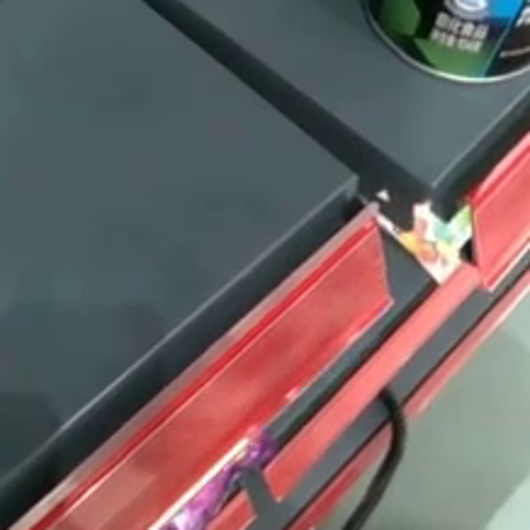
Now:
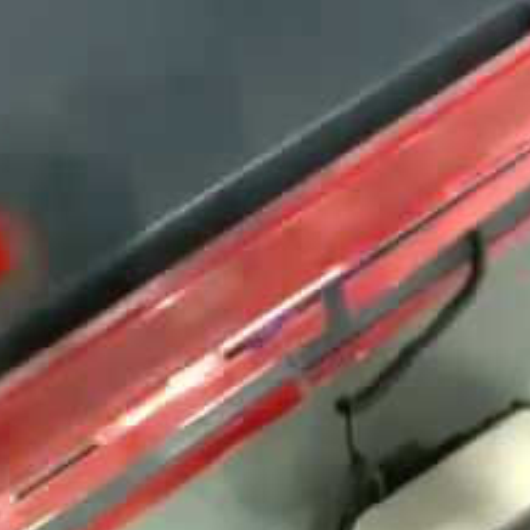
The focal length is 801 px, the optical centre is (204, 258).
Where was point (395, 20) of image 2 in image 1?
[238, 231]
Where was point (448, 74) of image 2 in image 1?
[291, 268]
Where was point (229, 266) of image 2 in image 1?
[126, 466]
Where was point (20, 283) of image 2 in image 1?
out of view
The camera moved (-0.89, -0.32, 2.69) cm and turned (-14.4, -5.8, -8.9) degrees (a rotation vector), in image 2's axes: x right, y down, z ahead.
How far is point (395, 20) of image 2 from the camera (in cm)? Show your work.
Match in image 1: (238, 231)
Lens distortion: small
With the camera's turn undone = (238, 231) rotated by (14.4, 5.8, 8.9) degrees = (343, 35)
Parallax in x = 343 − 395 = -52 px
Pixels from centre = 343 − 204 = 139 px
Depth = (focal length × move right − pixels from centre × move ahead) / parallax = (801 × (-0.89) − 139 × 2.69) / (-52) = (-712.89 − 373.91) / (-52) = -1086.8 / (-52) = 20.9 cm
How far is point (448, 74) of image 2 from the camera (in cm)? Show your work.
Match in image 1: (291, 268)
Lens distortion: small
With the camera's turn undone = (291, 268) rotated by (14.4, 5.8, 8.9) degrees = (391, 83)
Parallax in x = 391 − 448 = -57 px
Pixels from centre = 391 − 204 = 187 px
Depth = (focal length × move right − pixels from centre × move ahead) / parallax = (801 × (-0.89) − 187 × 2.69) / (-57) = (-712.89 − 503.03) / (-57) = -1215.92 / (-57) = 21.3 cm
